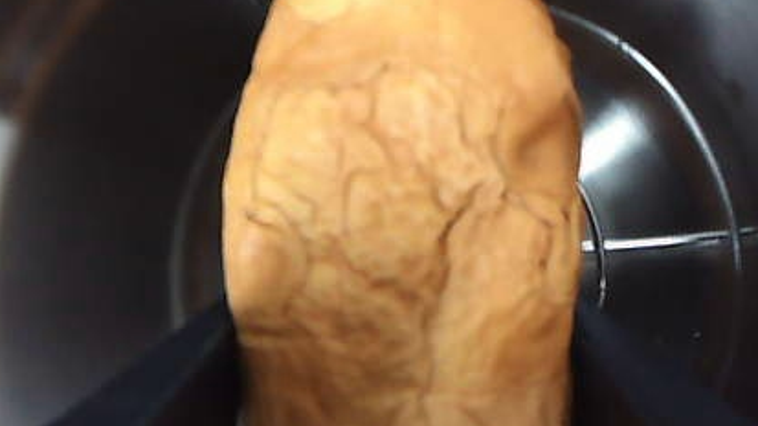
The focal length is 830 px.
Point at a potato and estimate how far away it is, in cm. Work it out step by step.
Location: (402, 204)
Edges: (224, 240), (577, 240)
Span in pixels = 577 - 224 = 353 px
Real span ≈ 4.6 cm
Depth = focal length · real span / span in pixels = 830 · 4.6 / 353 = 10.8 cm
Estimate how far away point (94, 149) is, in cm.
14.8
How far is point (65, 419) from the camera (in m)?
0.09
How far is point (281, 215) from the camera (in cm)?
10.6
